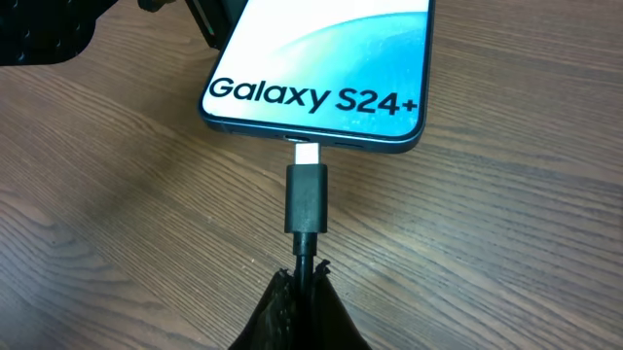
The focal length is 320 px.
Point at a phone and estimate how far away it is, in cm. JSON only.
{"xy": [318, 79], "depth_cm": 10.5}
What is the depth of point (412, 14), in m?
0.111
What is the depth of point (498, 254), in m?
0.258
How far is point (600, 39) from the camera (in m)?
0.300
